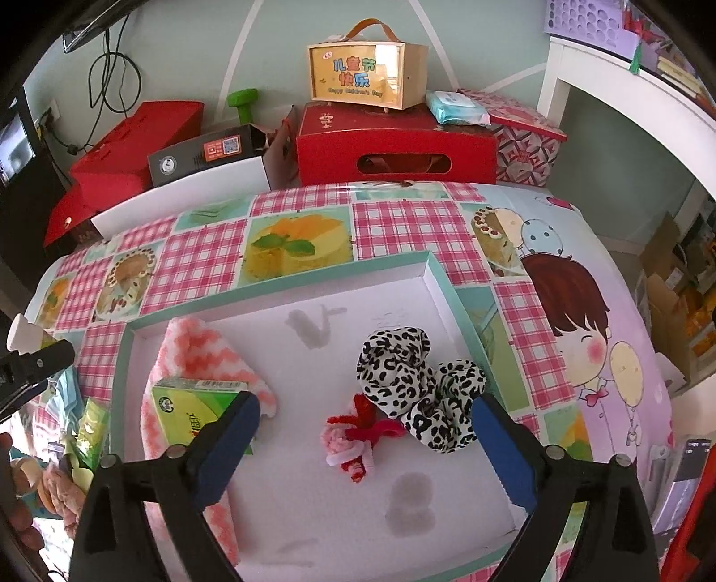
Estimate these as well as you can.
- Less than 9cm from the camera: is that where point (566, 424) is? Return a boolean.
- False
